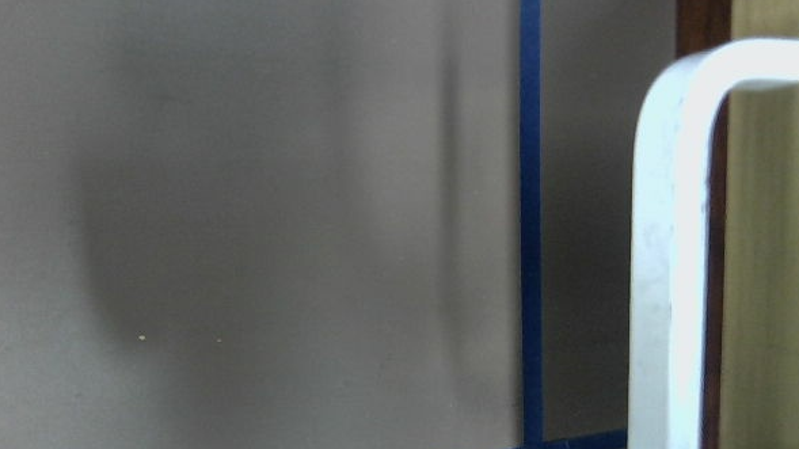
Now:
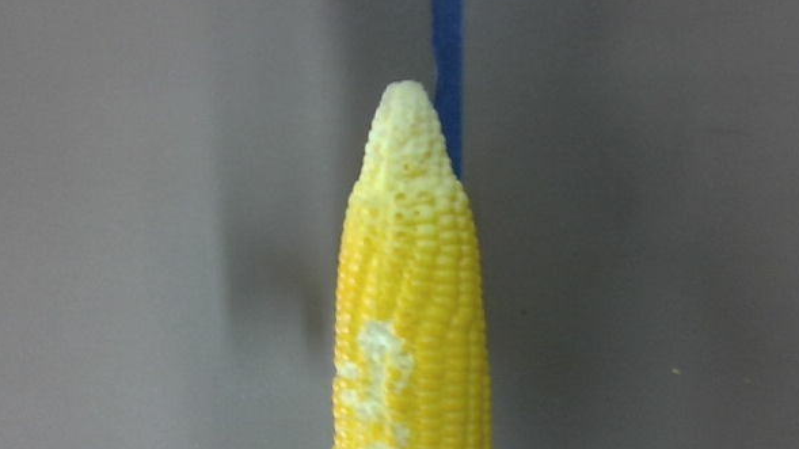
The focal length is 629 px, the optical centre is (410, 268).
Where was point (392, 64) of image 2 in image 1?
out of view
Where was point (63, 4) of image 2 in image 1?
out of view
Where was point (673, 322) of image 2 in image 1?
[128, 286]
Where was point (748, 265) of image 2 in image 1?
[198, 228]
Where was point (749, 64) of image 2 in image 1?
[174, 37]
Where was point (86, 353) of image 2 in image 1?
out of view
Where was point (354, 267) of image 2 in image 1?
out of view
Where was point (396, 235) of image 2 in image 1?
out of view
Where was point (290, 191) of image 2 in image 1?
out of view
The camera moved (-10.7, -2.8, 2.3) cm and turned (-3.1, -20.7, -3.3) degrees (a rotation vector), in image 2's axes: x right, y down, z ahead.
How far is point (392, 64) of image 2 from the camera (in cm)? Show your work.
In image 1: out of view, so can't triangulate
Estimated depth ≈ 20.8 cm
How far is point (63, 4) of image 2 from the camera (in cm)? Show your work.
In image 1: out of view, so can't triangulate
Estimated depth ≈ 20.5 cm
